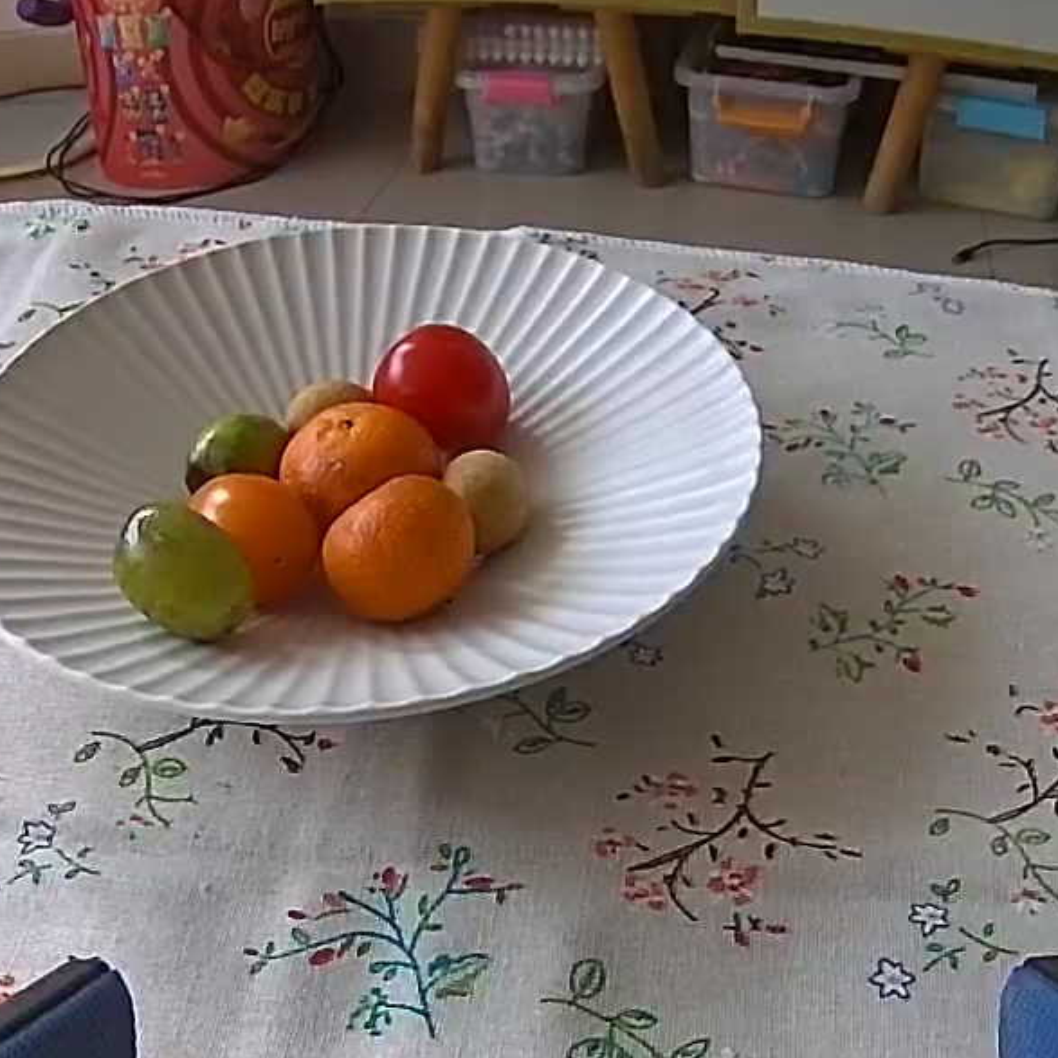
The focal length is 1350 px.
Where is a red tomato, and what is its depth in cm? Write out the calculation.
Location: (431, 372)
Edge pixels: (394, 344), (503, 427)
Size in pixels = √((503 - 394)² + (427 - 344)²) = 137 px
Real size ≈ 3.8 cm
Depth = focal length · real size / size in pixels = 1350 · 3.8 / 137 = 37.4 cm
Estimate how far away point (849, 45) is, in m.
1.142
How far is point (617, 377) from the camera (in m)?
0.374
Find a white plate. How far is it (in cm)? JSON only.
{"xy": [631, 428], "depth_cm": 36.1}
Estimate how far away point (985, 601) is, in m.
0.351
